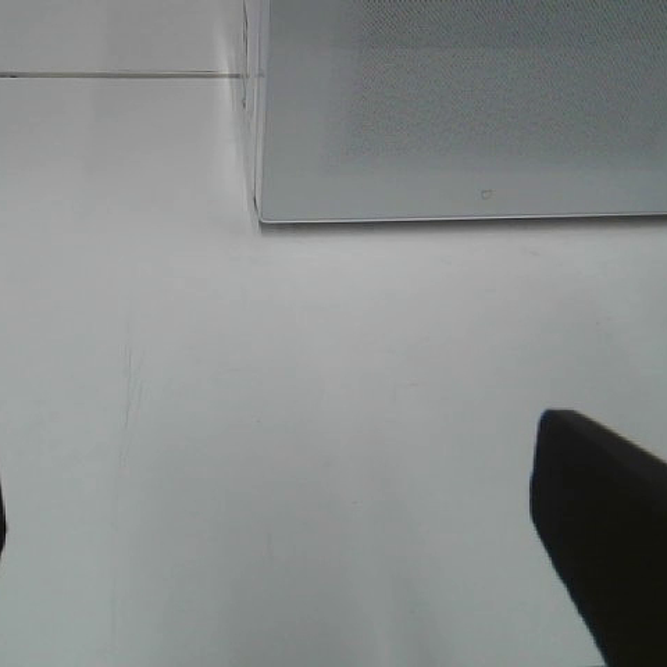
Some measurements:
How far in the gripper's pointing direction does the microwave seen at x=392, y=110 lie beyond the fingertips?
Still 37.1 cm.
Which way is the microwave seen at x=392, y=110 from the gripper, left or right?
For the microwave seen at x=392, y=110, it's right.
